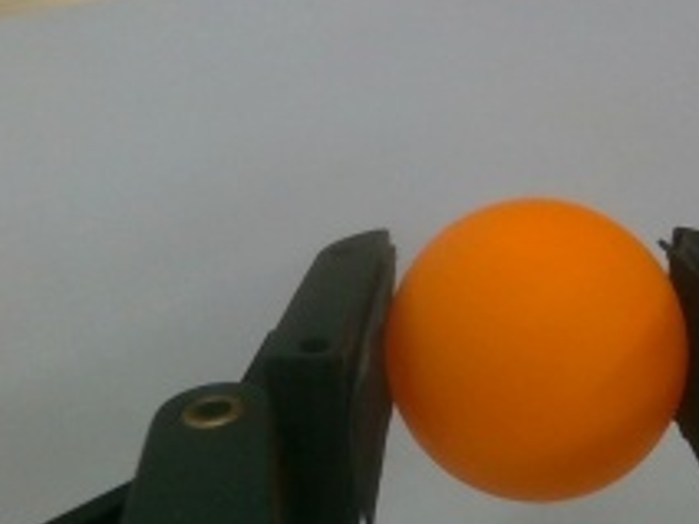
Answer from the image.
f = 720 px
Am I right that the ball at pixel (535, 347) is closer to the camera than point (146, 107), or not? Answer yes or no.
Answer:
yes
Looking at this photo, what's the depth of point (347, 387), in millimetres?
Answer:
I'd say 75 millimetres.
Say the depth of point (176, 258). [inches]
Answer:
About 9.2 inches from the camera.
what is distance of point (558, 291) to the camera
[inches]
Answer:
It's 2.8 inches away.
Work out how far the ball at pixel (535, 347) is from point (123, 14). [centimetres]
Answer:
It's about 28.3 centimetres.
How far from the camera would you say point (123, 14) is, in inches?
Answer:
It's 12.1 inches away.
